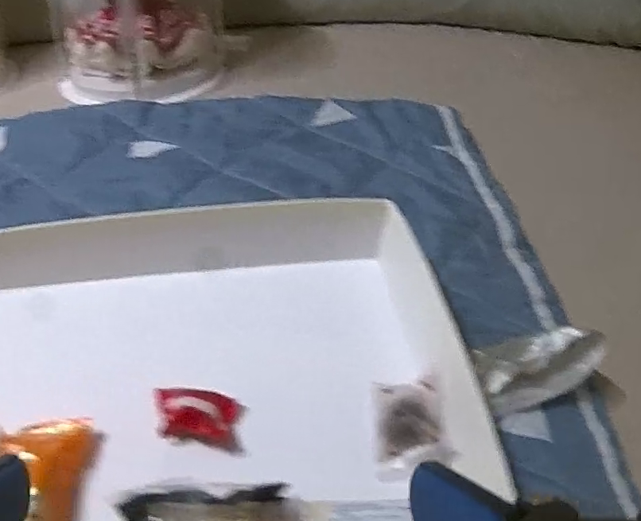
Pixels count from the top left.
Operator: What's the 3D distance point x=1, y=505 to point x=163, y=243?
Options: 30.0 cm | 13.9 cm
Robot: 30.0 cm
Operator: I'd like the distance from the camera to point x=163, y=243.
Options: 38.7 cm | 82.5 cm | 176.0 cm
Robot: 38.7 cm
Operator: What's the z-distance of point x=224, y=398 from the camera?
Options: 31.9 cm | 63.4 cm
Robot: 31.9 cm
